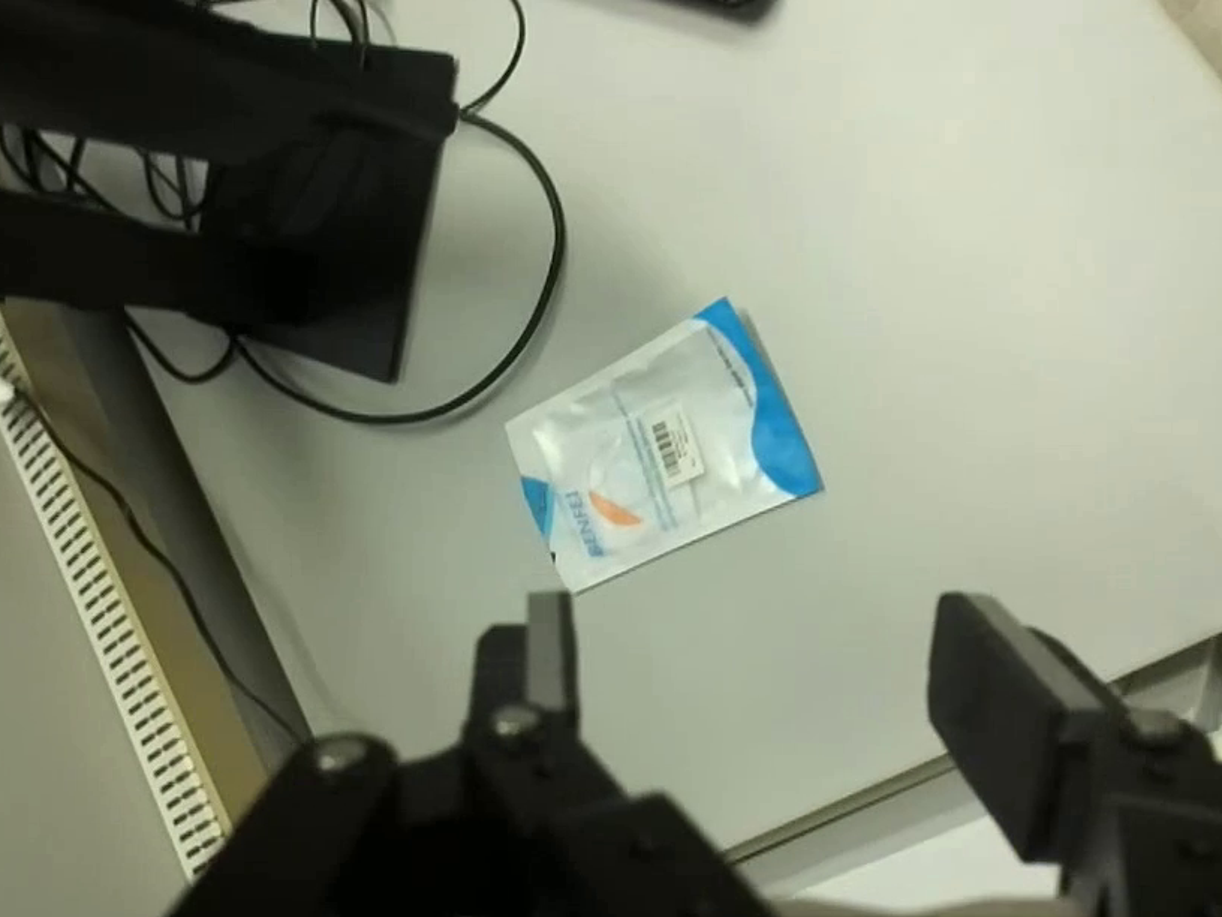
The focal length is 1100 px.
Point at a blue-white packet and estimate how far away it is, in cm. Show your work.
Location: (658, 451)
Opposite edges: (616, 361), (696, 538)
Size in the image = sqrt((696 - 616)**2 + (538 - 361)**2) = 194 px
Physical size ~ 13.8 cm
Depth = focal length * physical size / size in the image = 1100 * 13.8 / 194 = 78.2 cm
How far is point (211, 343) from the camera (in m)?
0.976
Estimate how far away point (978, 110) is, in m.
0.643
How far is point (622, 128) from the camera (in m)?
0.777
